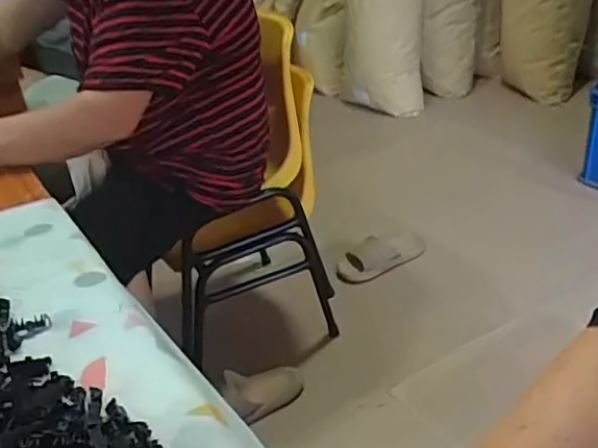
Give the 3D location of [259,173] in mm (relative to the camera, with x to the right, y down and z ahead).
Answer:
(-71, -92, 1101)

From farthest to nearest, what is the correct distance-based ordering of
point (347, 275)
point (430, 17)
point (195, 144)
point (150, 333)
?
point (430, 17) → point (347, 275) → point (195, 144) → point (150, 333)

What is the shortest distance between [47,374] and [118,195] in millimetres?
582

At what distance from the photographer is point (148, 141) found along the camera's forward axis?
100.5cm

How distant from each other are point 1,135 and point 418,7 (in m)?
1.47

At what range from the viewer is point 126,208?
1055 millimetres

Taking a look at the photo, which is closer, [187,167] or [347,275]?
[187,167]

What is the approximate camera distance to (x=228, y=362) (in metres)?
1.34

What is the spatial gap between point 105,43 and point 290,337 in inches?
30.99

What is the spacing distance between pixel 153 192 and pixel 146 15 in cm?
29.3

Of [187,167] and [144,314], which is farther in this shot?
[187,167]

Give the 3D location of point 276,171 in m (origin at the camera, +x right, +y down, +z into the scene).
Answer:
(-0.042, -0.098, 1.124)

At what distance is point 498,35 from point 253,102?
1.57 m

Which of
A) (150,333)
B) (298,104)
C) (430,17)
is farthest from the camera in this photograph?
(430,17)

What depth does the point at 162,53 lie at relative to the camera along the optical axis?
0.90m

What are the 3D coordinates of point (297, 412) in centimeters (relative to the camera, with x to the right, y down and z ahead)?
(-0.3, 38.1, 122.1)

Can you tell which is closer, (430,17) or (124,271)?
(124,271)

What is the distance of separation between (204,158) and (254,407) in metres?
0.50

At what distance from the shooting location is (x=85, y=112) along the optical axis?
33.65 inches

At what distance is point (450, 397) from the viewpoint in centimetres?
129.3

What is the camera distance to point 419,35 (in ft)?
6.62

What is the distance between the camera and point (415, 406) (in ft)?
4.12

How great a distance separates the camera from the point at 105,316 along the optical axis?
0.56 metres
